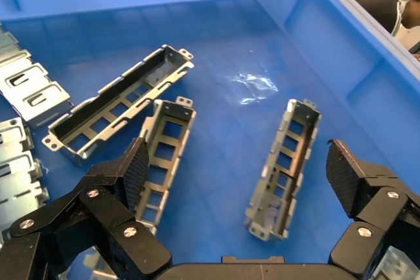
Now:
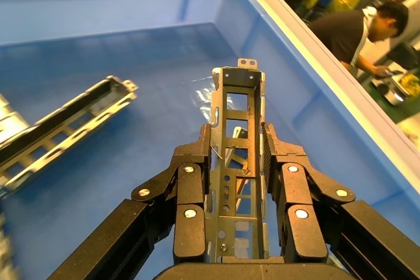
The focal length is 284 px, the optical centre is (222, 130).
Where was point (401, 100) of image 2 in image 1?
out of view
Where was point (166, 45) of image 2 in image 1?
[207, 18]
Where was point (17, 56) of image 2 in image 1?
[56, 27]
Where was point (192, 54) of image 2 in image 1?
[234, 27]
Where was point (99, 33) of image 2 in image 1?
[138, 5]
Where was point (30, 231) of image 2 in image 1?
hidden
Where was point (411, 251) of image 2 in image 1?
on the gripper
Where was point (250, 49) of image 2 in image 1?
[296, 20]
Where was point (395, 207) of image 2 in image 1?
out of view
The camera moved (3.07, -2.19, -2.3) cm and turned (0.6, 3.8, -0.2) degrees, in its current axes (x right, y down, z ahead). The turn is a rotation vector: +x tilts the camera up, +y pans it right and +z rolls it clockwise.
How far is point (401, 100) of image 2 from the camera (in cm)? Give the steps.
In image 1: out of view, so can't triangulate
Estimated depth ≈ 250.6 cm
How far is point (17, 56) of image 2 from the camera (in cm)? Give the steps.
In image 1: (56, 27)
Lens distortion: small
Without the rotation = (56, 27) rotated by (-0.6, -3.8, 0.2) degrees = (31, 25)
Shift in y = 25 − 56 = -31 px
Pixels from centre = 25 − 130 = -105 px
Depth = (focal length × move down − pixels from centre × move ahead) ÷ shift = (284 × (-2.19) − (-105) × (-2.3)) ÷ (-31) = (-621.96 − 241.5) ÷ (-31) = -863.46 ÷ (-31) = 27.9 cm
